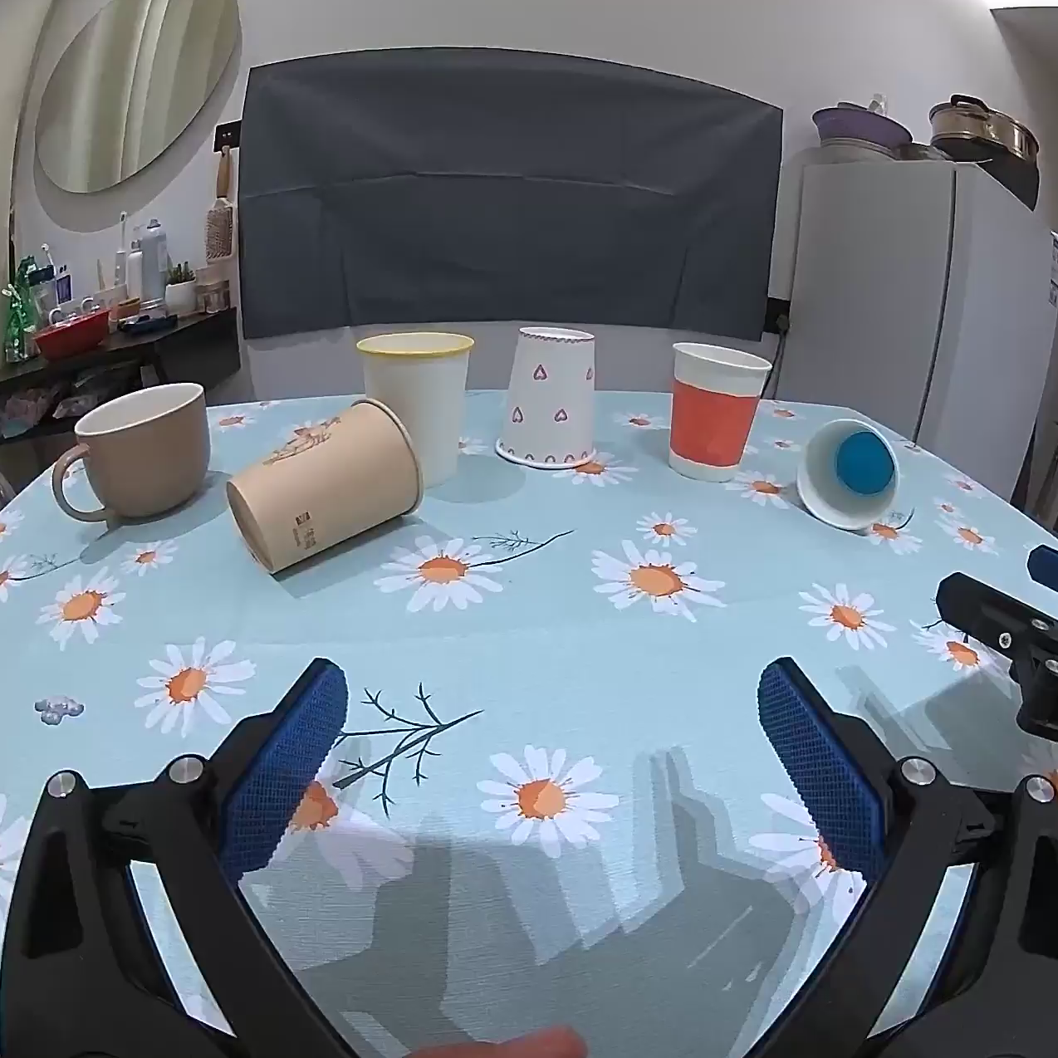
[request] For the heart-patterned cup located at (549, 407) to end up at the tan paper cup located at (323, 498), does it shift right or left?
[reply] left
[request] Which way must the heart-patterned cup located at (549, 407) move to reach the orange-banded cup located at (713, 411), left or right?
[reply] right
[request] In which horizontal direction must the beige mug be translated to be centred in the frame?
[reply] right
